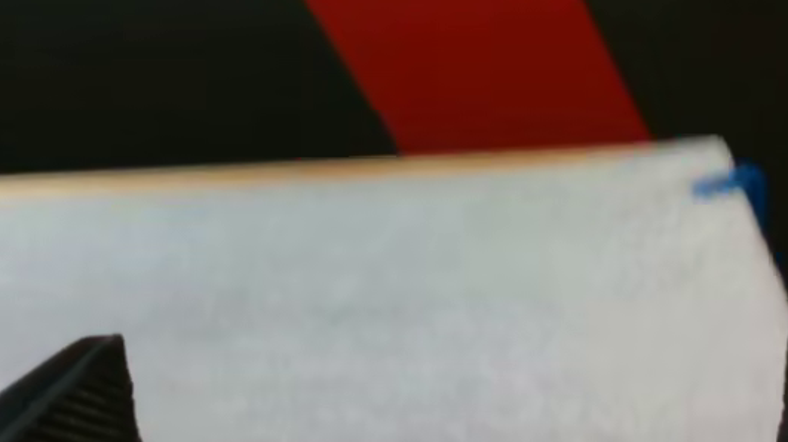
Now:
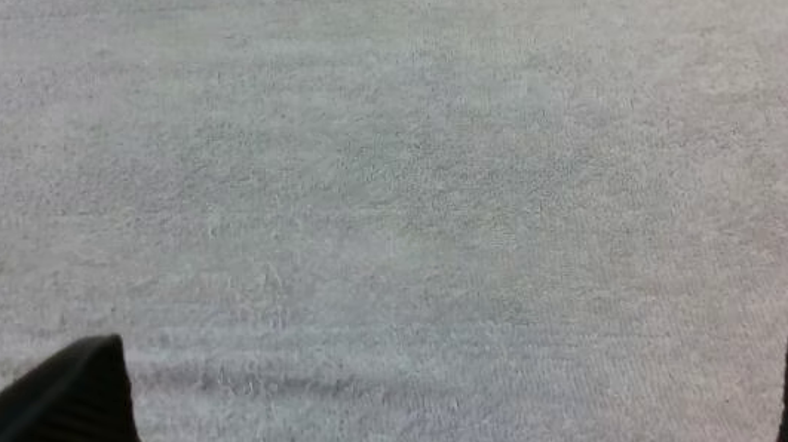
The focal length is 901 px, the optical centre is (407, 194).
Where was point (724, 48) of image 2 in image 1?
[719, 379]
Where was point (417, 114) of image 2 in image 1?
[443, 438]
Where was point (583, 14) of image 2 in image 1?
[590, 343]
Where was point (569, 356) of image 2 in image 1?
out of view
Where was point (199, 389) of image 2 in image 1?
out of view
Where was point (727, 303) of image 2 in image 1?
out of view
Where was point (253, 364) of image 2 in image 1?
out of view
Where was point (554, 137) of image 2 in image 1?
out of view
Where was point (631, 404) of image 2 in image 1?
out of view
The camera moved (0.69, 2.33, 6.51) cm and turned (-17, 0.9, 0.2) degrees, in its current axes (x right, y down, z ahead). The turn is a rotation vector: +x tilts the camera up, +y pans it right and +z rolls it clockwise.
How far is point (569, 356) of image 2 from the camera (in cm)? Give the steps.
In image 1: out of view, so can't triangulate
Estimated depth ≈ 36.5 cm
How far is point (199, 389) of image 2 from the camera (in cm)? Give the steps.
In image 1: out of view, so can't triangulate
Estimated depth ≈ 37.4 cm
